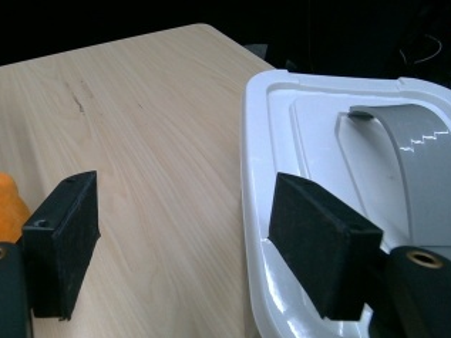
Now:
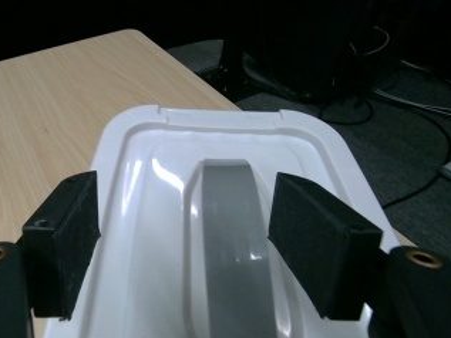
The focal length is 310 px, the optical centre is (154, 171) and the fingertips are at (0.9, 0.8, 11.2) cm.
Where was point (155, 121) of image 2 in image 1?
[289, 81]
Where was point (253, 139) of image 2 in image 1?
[379, 100]
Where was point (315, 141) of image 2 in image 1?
[440, 103]
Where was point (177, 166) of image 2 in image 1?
[316, 118]
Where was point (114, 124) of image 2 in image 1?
[254, 81]
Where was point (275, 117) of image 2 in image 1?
[395, 83]
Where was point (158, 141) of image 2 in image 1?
[292, 98]
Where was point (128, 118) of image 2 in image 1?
[265, 78]
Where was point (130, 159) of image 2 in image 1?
[274, 110]
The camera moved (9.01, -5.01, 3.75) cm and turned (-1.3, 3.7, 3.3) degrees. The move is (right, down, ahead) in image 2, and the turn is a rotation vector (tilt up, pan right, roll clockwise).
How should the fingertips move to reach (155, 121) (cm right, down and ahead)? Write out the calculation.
In image 1: (289, 81)
Lens distortion: small
Corrected for the turn = (289, 81) rotated by (1.3, -3.7, -3.3) degrees = (261, 69)
Disparity in x = 261 − 155 = 106 px
Pixels from centre = 261 − 154 = 107 px
Depth = (focal length × move right − pixels from centre × move ahead) ÷ disparity = (310 × 9.01 − 107 × 3.75) ÷ 106 = (2793.1 − 401.25) ÷ 106 = 2391.85 ÷ 106 = 22.6 cm
Right of the camera = (x − centre x) × depth ÷ focal length = (155 − 154) × 22.6 ÷ 310 = 0.1 cm
Down from the camera = (y − centre y) × depth ÷ focal length = (121 − 171) × 22.6 ÷ 310 = -3.6 cm
Offset = (right, down, depth) − fingertips = (0.1, -3.6, 22.6) − (0.9, 0.8, 11.2) = (-0.8, -4.4, 11.4) cm
Between the fingers? no
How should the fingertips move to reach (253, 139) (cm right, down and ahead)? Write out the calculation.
In image 1: (379, 100)
Lens distortion: small
Corrected for the turn = (379, 100) rotated by (1.3, -3.7, -3.3) degrees = (347, 84)
Disparity in x = 347 − 253 = 94 px
Pixels from centre = 347 − 154 = 193 px
Depth = (focal length × move right − pixels from centre × move ahead) ÷ disparity = (310 × 9.01 − 193 × 3.75) ÷ 94 = (2793.1 − 723.75) ÷ 94 = 2069.35 ÷ 94 = 22.0 cm
Right of the camera = (x − centre x) × depth ÷ focal length = (253 − 154) × 22.0 ÷ 310 = 7.0 cm
Down from the camera = (y − centre y) × depth ÷ focal length = (139 − 171) × 22.0 ÷ 310 = -2.3 cm
Offset = (right, down, depth) − fingertips = (7.0, -2.3, 22.0) − (0.9, 0.8, 11.2) = (6.1, -3.1, 10.8) cm
Between the fingers? no
